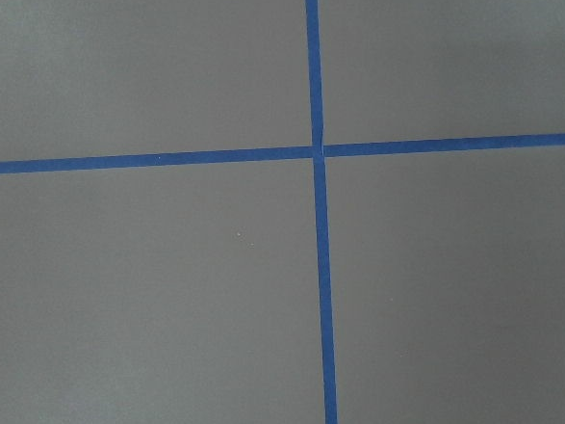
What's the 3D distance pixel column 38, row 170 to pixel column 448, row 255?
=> 34.7 cm
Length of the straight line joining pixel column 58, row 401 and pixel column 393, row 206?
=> 32.4 cm
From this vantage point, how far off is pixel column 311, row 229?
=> 36.9 cm
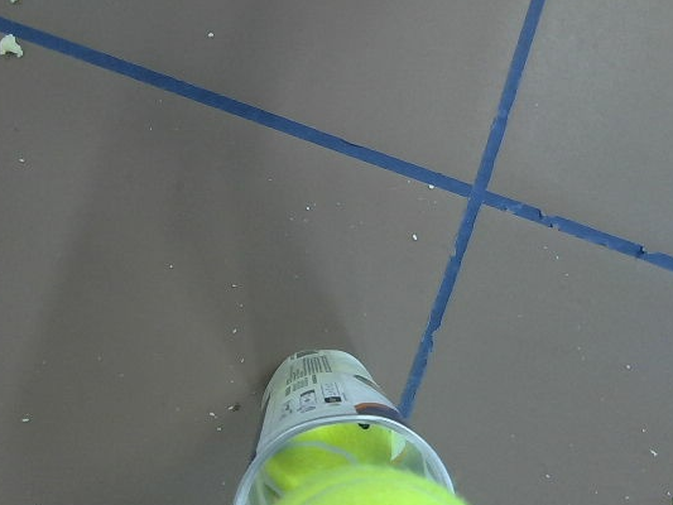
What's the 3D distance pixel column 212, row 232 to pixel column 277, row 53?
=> 13.3 cm
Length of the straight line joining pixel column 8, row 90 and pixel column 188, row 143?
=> 12.7 cm
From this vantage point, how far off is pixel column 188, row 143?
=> 40.4 cm
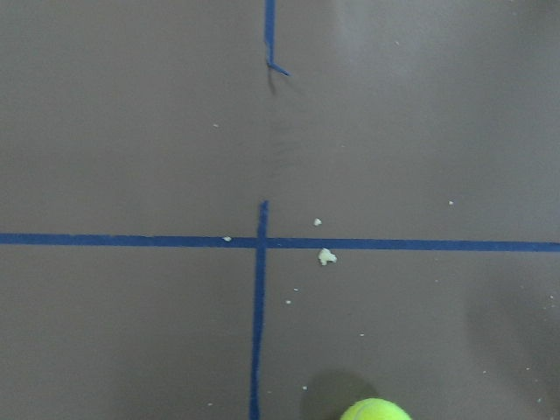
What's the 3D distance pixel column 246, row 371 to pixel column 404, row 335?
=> 14.9 cm
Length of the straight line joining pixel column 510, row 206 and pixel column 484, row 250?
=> 5.5 cm
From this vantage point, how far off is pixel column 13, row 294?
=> 34.5 cm
